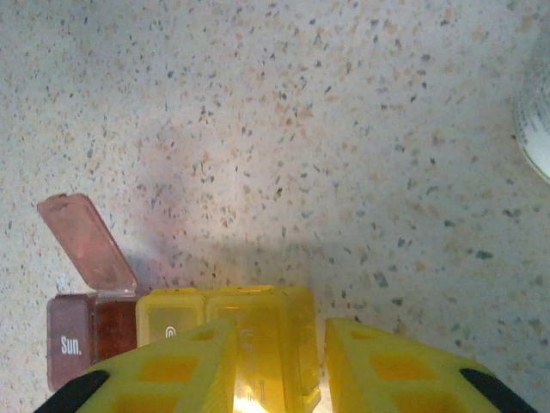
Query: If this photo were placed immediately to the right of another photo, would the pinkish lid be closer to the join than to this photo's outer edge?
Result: yes
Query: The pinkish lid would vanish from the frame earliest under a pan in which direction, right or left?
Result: right
